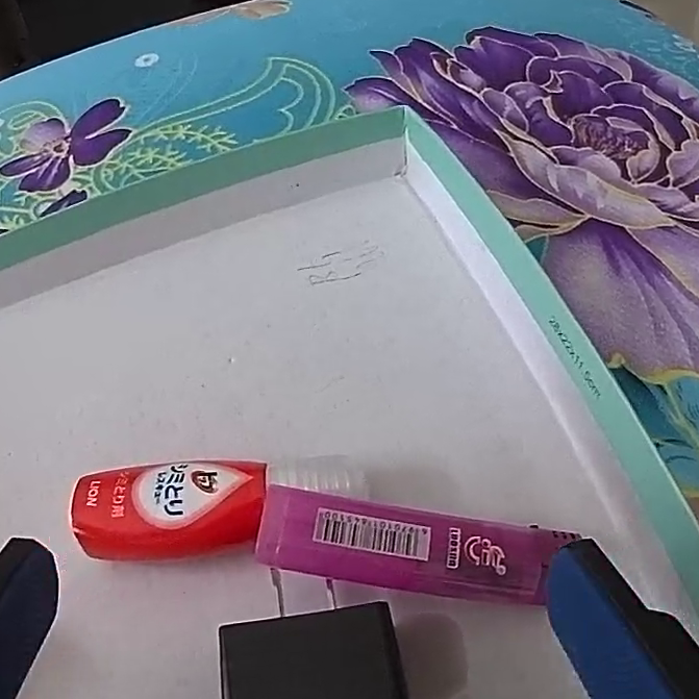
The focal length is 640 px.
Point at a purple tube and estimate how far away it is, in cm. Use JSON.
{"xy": [308, 534], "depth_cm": 13.9}
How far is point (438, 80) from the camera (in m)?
0.267
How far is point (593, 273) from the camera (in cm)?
19.9
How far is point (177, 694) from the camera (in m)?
0.146
